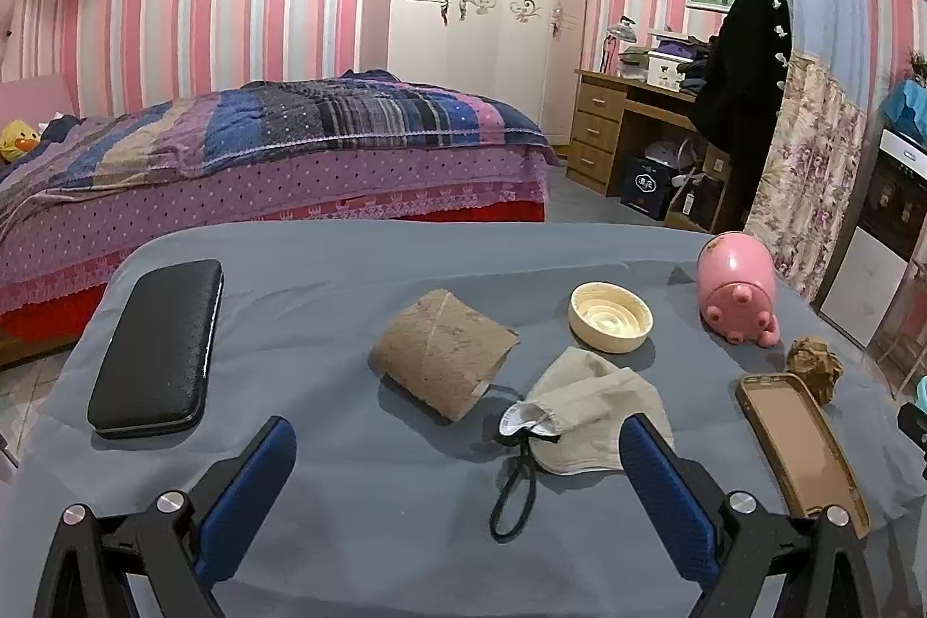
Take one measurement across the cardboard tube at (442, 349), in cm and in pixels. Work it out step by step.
Physical span ≈ 5.4 cm
Endpoints: (412, 394), (470, 308)
Span in pixels = √((470 − 412)² + (394 − 308)²) = 104 px
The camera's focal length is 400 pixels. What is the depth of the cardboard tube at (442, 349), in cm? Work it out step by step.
Depth = focal length × physical span ÷ span in pixels = 400 × 5.4 ÷ 104 = 20.8 cm
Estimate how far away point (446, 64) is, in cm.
218.9
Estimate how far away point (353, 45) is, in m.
2.35
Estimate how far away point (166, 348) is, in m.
0.19
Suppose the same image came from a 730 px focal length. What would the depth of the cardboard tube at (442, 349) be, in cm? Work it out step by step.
Depth = focal length × physical span ÷ span in pixels = 730 × 5.4 ÷ 104 = 37.9 cm
